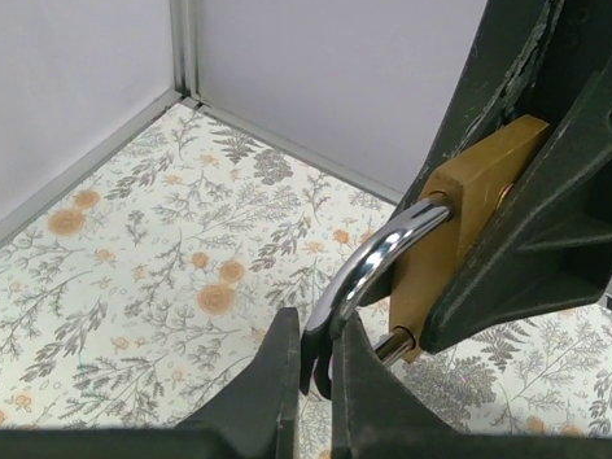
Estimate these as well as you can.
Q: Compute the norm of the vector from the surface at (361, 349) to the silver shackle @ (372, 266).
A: 0.024m
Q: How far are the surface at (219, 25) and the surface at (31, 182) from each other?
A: 0.319m
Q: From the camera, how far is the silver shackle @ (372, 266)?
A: 0.127m
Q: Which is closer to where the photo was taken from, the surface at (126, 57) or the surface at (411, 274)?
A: the surface at (411, 274)
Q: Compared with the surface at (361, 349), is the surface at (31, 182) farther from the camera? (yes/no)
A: yes
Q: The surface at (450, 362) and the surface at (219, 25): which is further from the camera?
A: the surface at (219, 25)
